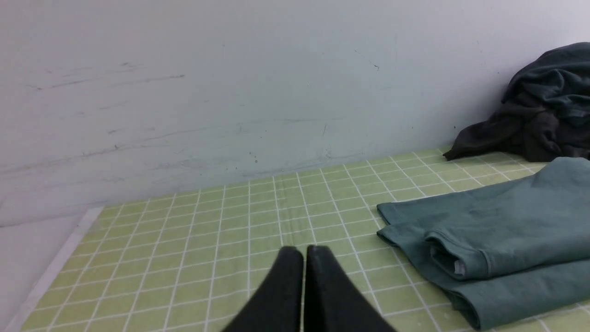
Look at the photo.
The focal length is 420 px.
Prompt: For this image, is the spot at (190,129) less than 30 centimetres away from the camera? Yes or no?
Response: no

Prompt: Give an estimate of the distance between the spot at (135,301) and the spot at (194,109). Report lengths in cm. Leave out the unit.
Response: 34.9

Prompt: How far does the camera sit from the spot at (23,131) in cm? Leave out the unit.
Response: 71.6

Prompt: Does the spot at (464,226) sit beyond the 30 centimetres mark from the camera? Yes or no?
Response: yes

